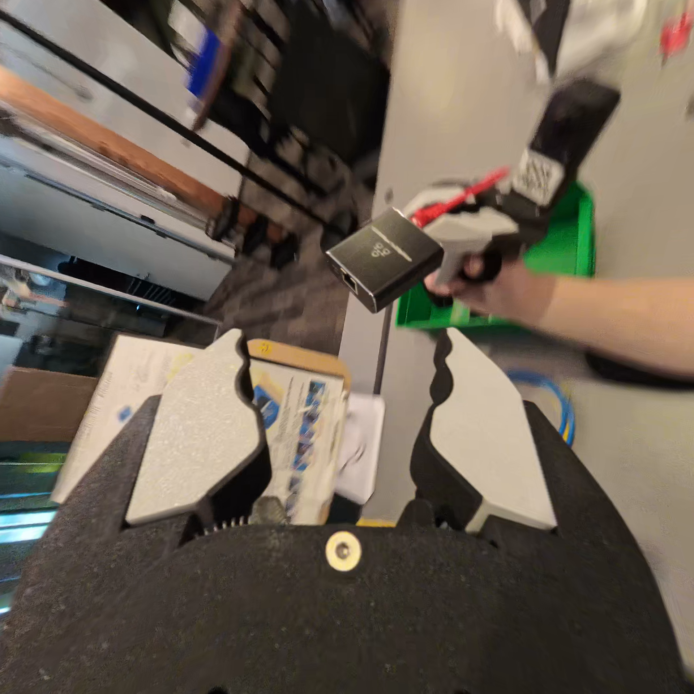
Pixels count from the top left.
Query: Estimate how far from the lens the green bin seen at (563, 240) is.
a. 0.258 m
b. 0.493 m
Result: b. 0.493 m
Query: is the black switch seen at (383, 259) more distant from the lens than the grey table seen at (638, 450)
a. No
b. Yes
Result: a. No
Query: Estimate depth: the printed leaflet seen at (300, 413).
a. 0.320 m
b. 0.554 m
Result: b. 0.554 m
Query: I want the one farther from the camera, the spot at (654, 8) or the spot at (225, 475).
a. the spot at (225, 475)
b. the spot at (654, 8)
Result: b. the spot at (654, 8)
